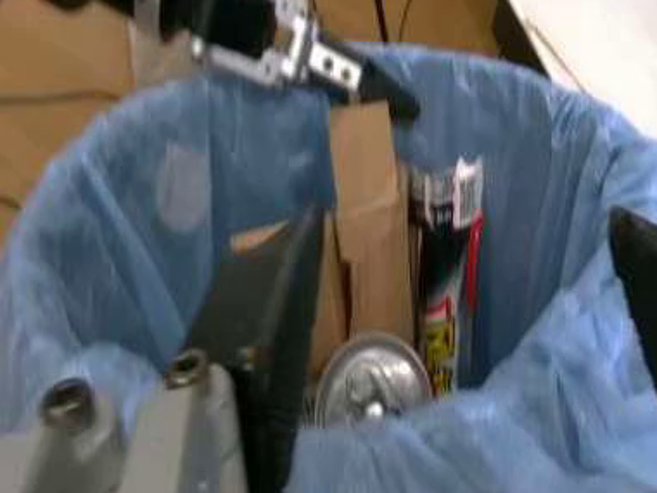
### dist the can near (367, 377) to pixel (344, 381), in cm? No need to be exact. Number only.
1

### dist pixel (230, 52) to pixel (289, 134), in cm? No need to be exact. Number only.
5

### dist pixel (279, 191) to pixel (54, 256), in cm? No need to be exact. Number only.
12

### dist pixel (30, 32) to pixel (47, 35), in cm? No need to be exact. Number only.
4

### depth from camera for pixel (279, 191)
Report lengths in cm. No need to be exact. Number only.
33

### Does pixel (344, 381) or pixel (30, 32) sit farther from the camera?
pixel (30, 32)

